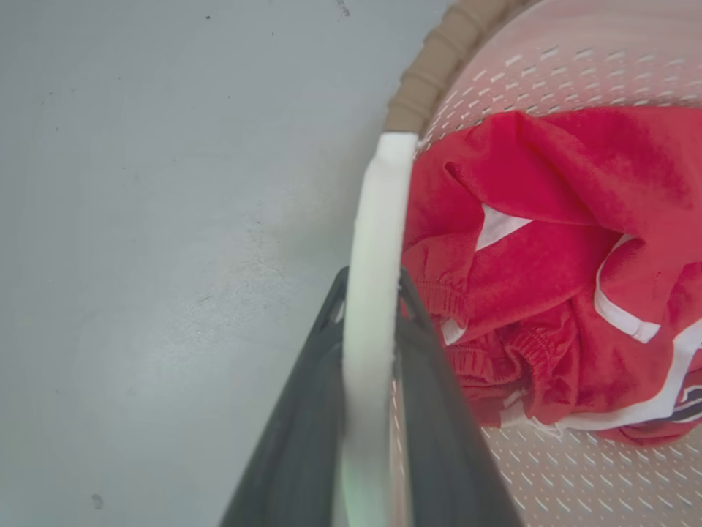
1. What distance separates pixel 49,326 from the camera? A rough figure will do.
31 cm.
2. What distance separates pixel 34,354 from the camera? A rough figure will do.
32 cm.
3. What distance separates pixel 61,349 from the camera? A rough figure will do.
31 cm.
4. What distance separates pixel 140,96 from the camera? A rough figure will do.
26 cm.
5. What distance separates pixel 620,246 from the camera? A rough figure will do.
18 cm.
